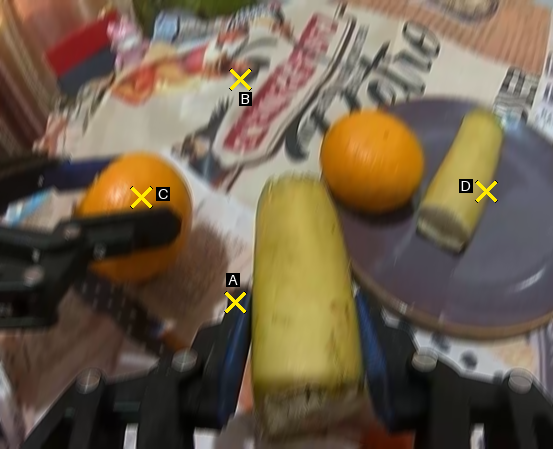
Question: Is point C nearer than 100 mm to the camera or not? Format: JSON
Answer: {"result": false}

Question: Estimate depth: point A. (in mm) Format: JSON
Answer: {"result_mm": 107}

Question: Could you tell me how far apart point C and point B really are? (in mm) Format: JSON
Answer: {"result_mm": 224}

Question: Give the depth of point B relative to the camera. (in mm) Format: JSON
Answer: {"result_mm": 313}

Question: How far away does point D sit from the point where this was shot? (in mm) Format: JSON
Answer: {"result_mm": 164}

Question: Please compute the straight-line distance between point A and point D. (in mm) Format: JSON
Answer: {"result_mm": 155}

